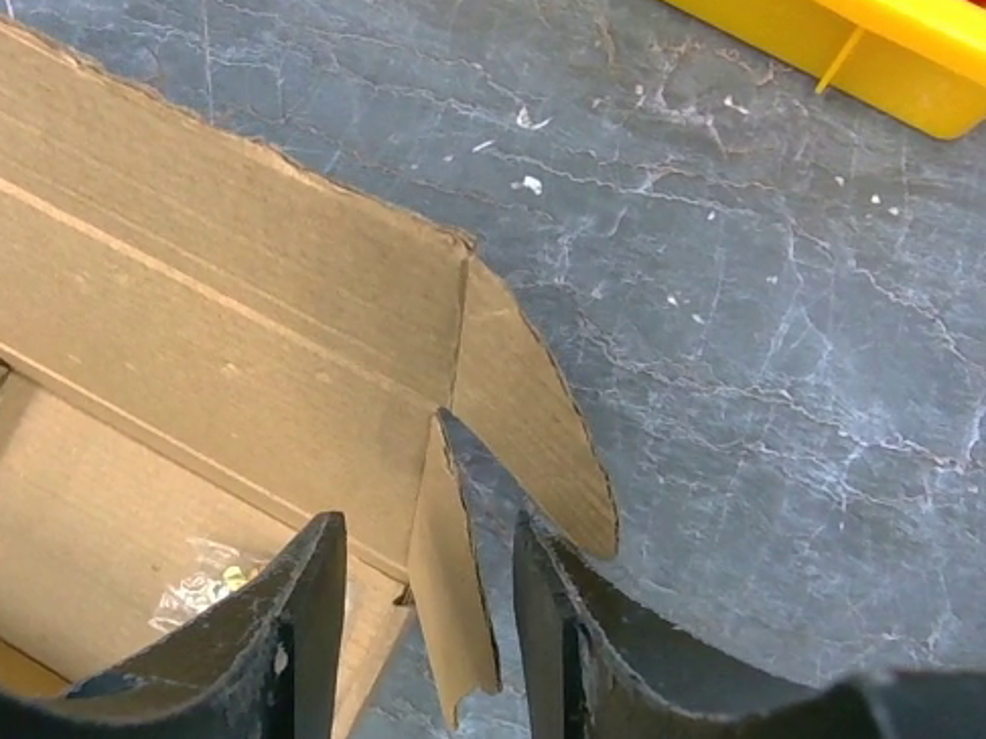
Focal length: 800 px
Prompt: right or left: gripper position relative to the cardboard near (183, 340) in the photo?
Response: right

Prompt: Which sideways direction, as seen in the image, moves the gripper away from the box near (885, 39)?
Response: left

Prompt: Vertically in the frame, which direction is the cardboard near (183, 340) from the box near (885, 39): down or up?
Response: down

